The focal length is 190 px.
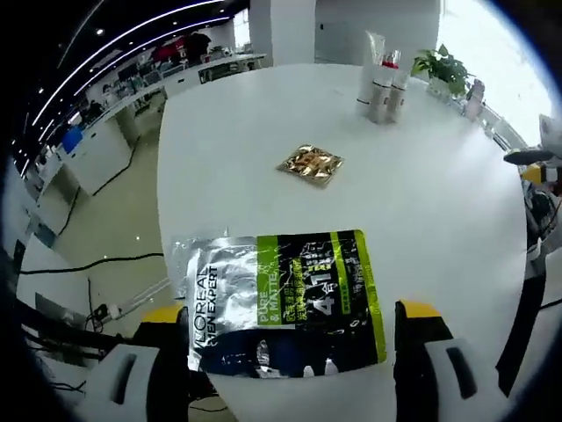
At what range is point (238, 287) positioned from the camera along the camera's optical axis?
0.452ft

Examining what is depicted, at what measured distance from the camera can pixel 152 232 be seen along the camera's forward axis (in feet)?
3.550

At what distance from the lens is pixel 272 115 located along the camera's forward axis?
30.7 cm

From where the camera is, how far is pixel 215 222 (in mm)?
176

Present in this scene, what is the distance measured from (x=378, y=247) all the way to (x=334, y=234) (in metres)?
0.044

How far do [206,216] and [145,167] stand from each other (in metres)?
2.104

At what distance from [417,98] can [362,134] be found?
55.2 centimetres

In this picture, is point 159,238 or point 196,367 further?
point 159,238

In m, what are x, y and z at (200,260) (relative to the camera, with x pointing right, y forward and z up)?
(-0.079, 0.150, -0.034)

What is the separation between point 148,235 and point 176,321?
1389mm

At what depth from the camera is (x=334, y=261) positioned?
0.488ft

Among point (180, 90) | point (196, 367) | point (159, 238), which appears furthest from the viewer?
point (180, 90)

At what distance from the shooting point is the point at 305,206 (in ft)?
0.605

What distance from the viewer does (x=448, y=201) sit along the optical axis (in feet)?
0.602

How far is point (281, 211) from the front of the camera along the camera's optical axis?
182 mm

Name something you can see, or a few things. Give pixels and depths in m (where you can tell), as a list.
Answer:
- small gold sachet [310, 163]: 0.221 m
- potted plant [442, 64]
- white table [439, 193]: 0.191 m

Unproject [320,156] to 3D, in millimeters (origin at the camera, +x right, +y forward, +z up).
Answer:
(40, 230, 87)

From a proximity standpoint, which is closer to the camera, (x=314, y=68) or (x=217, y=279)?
(x=217, y=279)
